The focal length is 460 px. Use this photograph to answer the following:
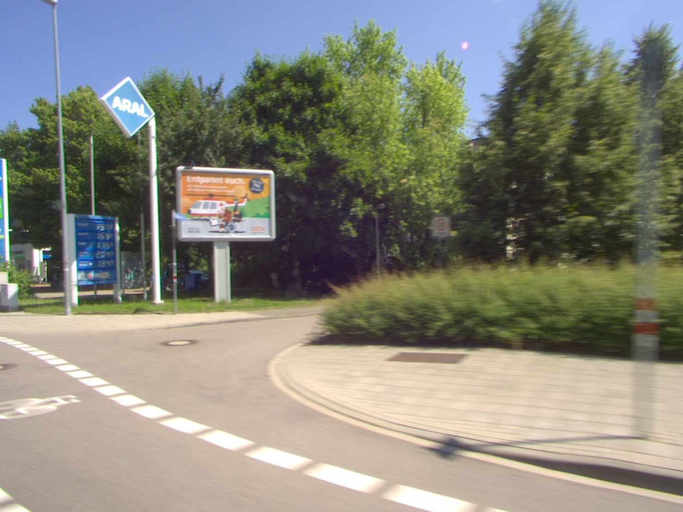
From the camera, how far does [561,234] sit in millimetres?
10844

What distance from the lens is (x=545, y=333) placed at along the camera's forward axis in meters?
7.37

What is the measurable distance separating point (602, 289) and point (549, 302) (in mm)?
823

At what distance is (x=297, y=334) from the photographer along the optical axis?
1139cm

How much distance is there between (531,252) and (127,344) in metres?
9.96

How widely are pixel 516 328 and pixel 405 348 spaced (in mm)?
1926

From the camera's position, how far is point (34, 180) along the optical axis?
33.2 metres

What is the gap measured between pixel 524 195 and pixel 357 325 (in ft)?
18.6

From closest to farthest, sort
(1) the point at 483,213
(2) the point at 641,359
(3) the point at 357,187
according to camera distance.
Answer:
(2) the point at 641,359 < (1) the point at 483,213 < (3) the point at 357,187

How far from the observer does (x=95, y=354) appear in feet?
28.3

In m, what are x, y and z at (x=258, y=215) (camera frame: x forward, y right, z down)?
(19.15, -3.47, -1.61)

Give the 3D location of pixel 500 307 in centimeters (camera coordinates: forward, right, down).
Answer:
(772, 271, 85)

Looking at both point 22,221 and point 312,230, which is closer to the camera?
point 312,230

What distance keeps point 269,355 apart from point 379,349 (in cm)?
212

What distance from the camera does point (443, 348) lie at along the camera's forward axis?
8.05m

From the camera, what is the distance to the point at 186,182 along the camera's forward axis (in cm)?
1829

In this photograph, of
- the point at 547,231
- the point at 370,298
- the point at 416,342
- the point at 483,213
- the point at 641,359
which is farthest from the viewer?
the point at 483,213

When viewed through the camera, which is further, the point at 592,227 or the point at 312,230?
the point at 312,230

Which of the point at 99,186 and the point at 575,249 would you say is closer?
the point at 575,249

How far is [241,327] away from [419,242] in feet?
57.0

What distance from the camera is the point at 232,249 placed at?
21.0 metres

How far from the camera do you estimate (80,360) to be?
8.11m

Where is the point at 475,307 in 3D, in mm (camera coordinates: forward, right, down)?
(7982, 2363, 874)
